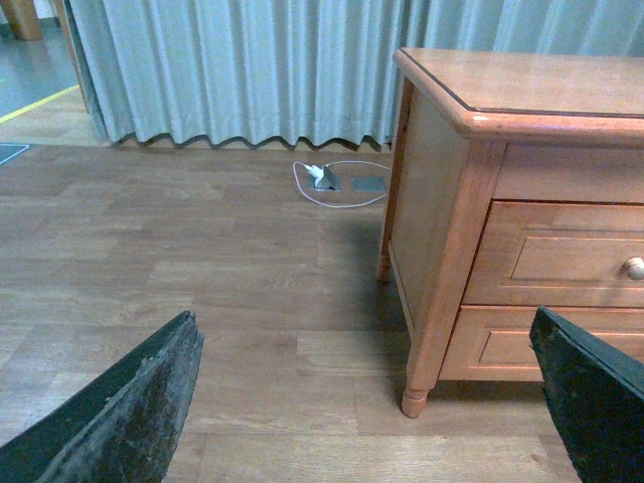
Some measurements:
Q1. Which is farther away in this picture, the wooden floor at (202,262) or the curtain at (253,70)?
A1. the curtain

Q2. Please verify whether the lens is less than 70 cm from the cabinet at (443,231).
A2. yep

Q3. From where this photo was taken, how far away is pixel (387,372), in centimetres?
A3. about 76.0 cm

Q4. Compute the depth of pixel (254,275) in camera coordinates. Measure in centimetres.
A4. about 100.2 cm

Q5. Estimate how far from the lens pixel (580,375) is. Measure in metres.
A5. about 0.081 m

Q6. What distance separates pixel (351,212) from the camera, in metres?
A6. about 1.274 m

